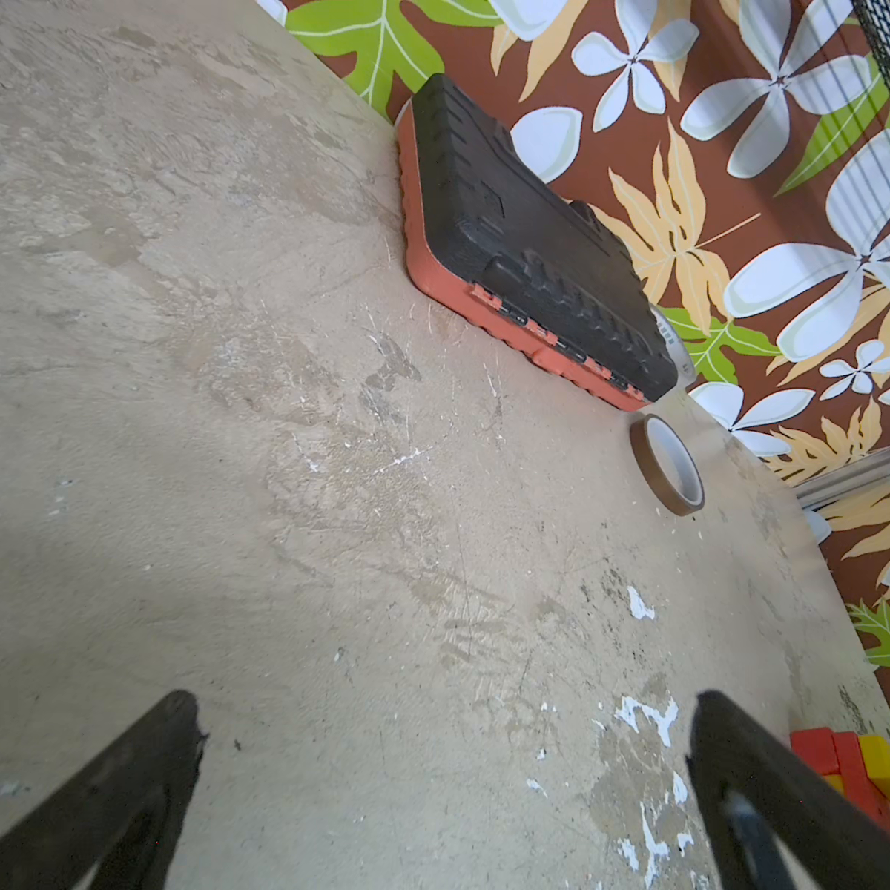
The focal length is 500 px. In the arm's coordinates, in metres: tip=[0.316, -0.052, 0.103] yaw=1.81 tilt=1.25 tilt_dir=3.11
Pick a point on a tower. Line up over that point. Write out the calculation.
Tower: pixel (854, 763)
Where the gripper would land: (244, 786)
Gap right in the image: about 0.427 m
Gap up in the image: about 0.037 m
Image right, in the arm's axes = (cos(yaw), sin(yaw)) = (cos(1.81), sin(1.81)) = (-0.237, 0.972)
Image up, in the arm's axes = (-sin(yaw), cos(yaw)) = (-0.972, -0.237)
Move = gap right * image right + gap up * image up = 0.427 * (-0.237, 0.972) + 0.037 * (-0.972, -0.237) = (-0.137, 0.406) m
Target = tip + move = (0.316, -0.052) + (-0.137, 0.406) = (0.179, 0.354) m
Length of the move = sqrt((-0.137)^2 + 0.406^2) = 0.428 m
Lined up already (within 0.02 m)? 0.428 >= 0.02, so no
